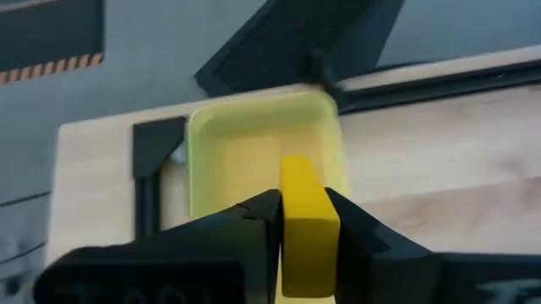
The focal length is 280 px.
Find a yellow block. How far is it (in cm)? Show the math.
Location: (310, 216)
Opposite edges: (284, 227), (339, 226)
Apparent span = sqrt((339 - 284)**2 + (227 - 226)**2) = 55 px
True span ~ 1.4 cm
Distance from the camera = focal length * true span / apparent span = 280 * 1.4 / 55 = 7.1 cm
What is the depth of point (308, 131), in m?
0.288
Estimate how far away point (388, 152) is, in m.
0.284
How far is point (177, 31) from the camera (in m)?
1.313
